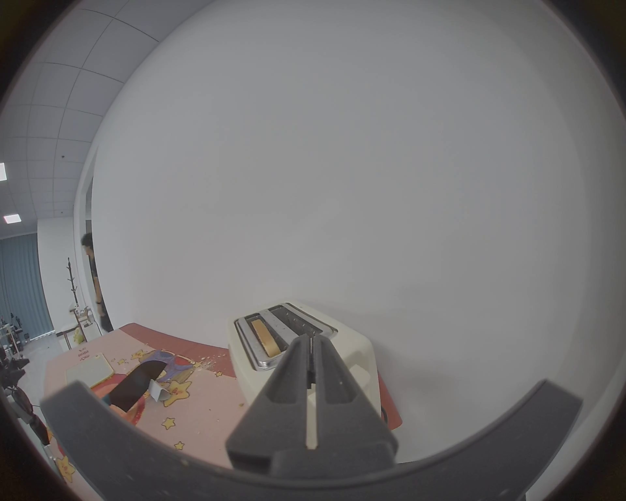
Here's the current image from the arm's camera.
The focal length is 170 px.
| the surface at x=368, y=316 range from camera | 30.7 centimeters |
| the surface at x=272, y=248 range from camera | 33.9 centimeters |
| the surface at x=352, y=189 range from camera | 28.9 centimeters |
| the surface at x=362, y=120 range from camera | 26.7 centimeters |
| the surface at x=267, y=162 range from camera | 32.4 centimeters |
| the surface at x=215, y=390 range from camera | 25.4 centimeters |
